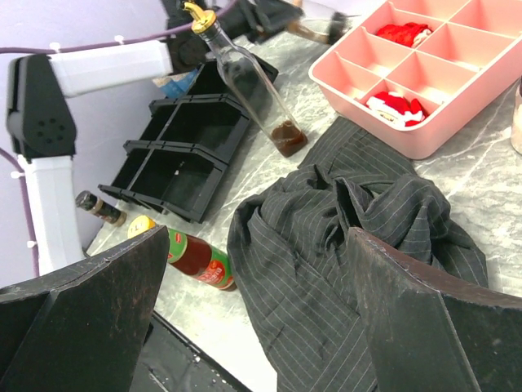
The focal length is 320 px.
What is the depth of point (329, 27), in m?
0.66
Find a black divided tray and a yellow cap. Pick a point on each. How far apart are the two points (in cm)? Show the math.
Black divided tray: pixel (173, 171), depth ≈ 70.8 cm
Yellow cap: pixel (140, 220), depth ≈ 37.7 cm
Gap in the image plane ≈ 10.1 cm
Depth gap = 70.8 − 37.7 = 33.1 cm
Distance = √(gap in the image plane² + depth gap²) = √(10.1² + 33.1²) = 34.6 cm
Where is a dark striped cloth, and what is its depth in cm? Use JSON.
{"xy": [289, 253], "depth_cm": 43.2}
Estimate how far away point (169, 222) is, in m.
0.66
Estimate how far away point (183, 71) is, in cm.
55.0
